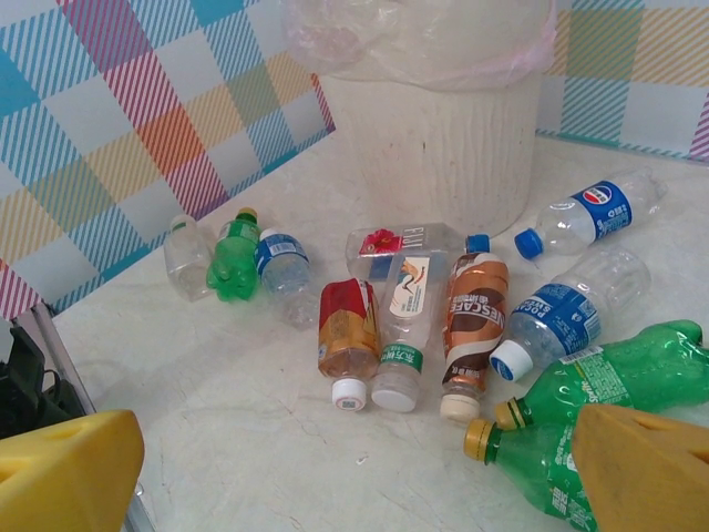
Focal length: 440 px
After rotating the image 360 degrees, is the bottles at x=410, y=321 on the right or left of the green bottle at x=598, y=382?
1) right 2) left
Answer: 2)
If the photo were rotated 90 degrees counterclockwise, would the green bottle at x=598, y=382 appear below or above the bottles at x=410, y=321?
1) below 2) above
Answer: 2)
